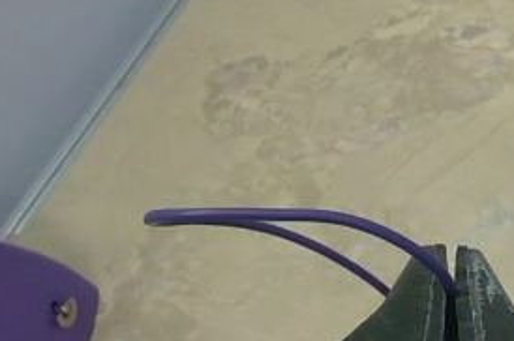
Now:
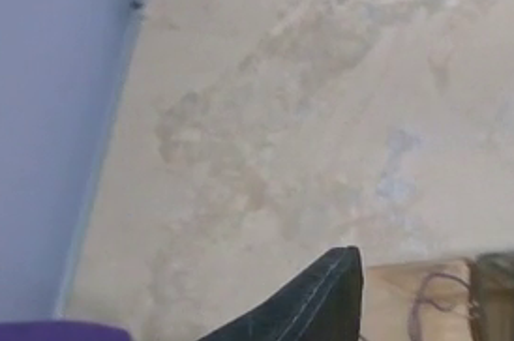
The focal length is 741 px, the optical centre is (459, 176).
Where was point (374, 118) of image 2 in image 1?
[469, 175]
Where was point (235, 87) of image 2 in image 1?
[315, 72]
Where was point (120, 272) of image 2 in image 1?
[109, 218]
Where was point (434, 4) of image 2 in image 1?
out of view
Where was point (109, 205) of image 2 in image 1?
[120, 136]
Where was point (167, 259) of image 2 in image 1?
[173, 227]
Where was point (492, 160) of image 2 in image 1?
out of view
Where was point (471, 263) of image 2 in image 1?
out of view
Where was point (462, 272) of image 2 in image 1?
out of view
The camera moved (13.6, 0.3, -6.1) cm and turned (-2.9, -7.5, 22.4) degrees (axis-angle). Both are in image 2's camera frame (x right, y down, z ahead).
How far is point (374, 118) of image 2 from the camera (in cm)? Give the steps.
In image 1: (469, 175)
Lens distortion: small
With the camera's turn undone = (469, 175) rotated by (2.9, 7.5, -22.4) degrees = (556, 115)
Disparity in x = 556 - 374 = 182 px
Pixels from centre = 556 - 459 = 97 px
Depth = (focal length * move right - pixels from centre * move ahead) / disparity = (741 * 13.6 - 97 * (-6.1)) / 182 = (10077.6 - (-591.7)) / 182 = 10669.3 / 182 = 58.6 cm
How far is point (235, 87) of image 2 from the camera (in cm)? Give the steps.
In image 1: (315, 72)
Lens distortion: small
With the camera's turn undone = (315, 72) rotated by (2.9, 7.5, -22.4) degrees = (375, 80)
Disparity in x = 375 - 235 = 140 px
Pixels from centre = 375 - 459 = -84 px
Depth = (focal length * move right - pixels from centre * move ahead) / disparity = (741 * 13.6 - (-84) * (-6.1)) / 140 = (10077.6 - 512.4) / 140 = 9565.2 / 140 = 68.3 cm
